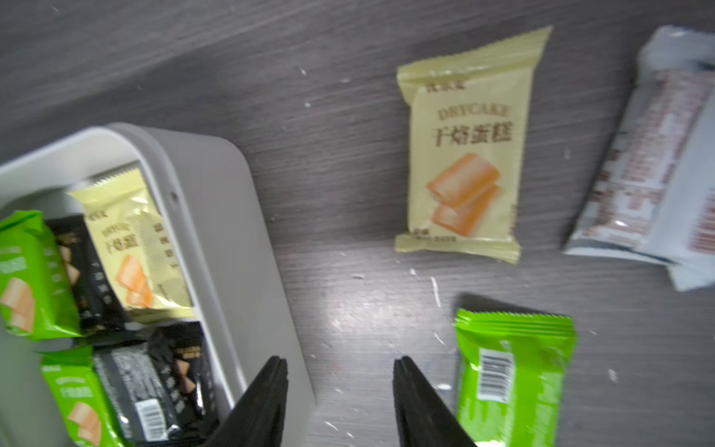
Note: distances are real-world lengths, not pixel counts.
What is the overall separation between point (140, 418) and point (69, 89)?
197 millimetres

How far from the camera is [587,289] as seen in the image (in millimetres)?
120

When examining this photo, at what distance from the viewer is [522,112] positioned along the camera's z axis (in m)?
0.10

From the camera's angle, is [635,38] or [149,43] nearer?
[635,38]

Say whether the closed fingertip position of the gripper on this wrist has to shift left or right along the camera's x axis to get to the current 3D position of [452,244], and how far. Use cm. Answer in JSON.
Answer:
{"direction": "right", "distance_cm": 4.7}

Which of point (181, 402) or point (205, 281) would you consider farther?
point (181, 402)

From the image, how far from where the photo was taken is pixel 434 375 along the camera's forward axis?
14.7cm

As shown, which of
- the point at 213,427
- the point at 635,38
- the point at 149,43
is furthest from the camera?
the point at 213,427

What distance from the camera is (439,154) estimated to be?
0.350ft

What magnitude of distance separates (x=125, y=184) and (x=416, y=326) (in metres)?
0.18

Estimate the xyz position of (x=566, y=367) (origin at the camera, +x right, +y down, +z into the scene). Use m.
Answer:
(0.114, 0.069, 0.130)

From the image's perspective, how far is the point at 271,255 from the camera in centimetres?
14.9

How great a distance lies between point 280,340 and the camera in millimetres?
142

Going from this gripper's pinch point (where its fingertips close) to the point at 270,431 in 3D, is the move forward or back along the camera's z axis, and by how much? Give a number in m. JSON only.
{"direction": "back", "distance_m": 0.017}

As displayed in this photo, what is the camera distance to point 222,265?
11.0 centimetres

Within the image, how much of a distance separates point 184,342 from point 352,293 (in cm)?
11.7

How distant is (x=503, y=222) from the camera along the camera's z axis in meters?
0.11

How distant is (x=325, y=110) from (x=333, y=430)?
191 mm

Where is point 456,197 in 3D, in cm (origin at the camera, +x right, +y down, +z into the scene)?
(4.7, -1.1, 10.9)

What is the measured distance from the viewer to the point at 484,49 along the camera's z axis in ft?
0.32

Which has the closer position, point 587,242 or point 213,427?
point 587,242

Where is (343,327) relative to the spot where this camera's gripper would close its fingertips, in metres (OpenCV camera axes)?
(-0.003, 0.008, 0.057)

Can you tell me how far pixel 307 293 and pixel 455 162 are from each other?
0.10 meters

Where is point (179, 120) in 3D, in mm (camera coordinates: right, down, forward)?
(-98, -56, 146)

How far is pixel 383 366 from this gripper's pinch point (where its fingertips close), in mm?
68

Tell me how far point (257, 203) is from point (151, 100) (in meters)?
0.09

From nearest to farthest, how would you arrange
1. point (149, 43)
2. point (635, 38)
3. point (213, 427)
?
point (635, 38) → point (149, 43) → point (213, 427)
